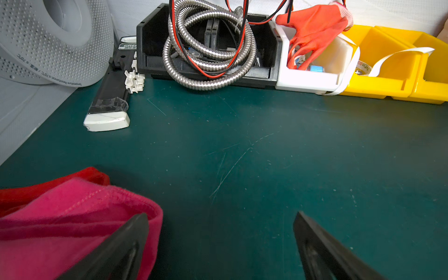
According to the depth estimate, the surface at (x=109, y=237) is 7 centimeters from the camera.
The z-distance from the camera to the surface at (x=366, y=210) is 18 centimeters.
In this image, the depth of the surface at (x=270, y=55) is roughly 28 centimeters.
